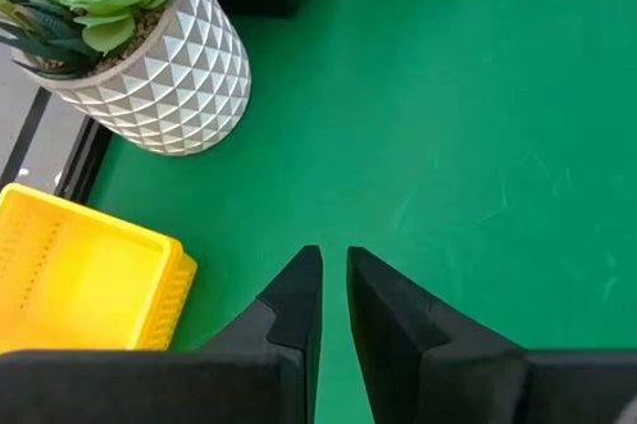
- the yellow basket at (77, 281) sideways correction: 194 millimetres to the left
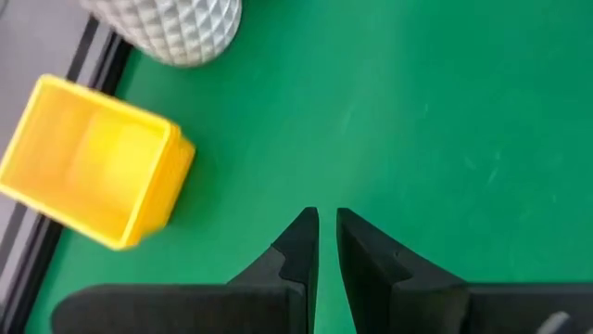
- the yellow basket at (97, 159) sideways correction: 232 millimetres to the left
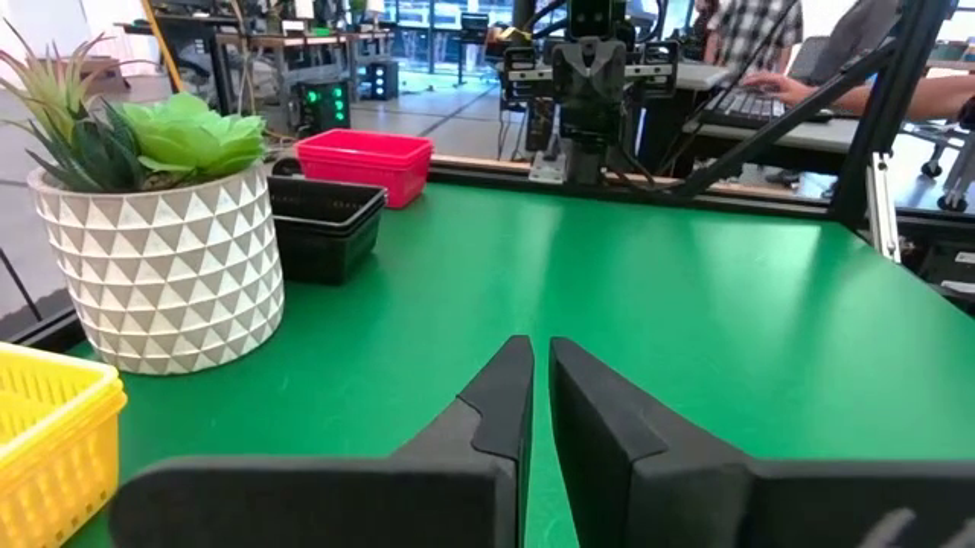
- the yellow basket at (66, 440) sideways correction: 187 millimetres to the left
